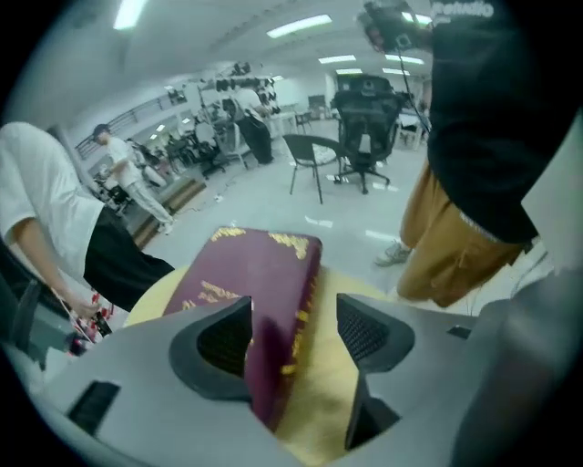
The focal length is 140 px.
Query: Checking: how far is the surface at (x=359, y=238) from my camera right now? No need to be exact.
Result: Approx. 1.11 metres
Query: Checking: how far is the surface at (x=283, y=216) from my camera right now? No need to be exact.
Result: Approx. 1.43 metres
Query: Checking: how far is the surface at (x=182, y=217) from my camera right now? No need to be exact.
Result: Approx. 1.78 metres
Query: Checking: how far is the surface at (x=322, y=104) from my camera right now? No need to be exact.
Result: Approx. 2.98 metres
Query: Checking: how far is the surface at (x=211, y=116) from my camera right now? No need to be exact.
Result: Approx. 2.22 metres
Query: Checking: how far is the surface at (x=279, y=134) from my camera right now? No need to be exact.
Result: Approx. 2.96 metres
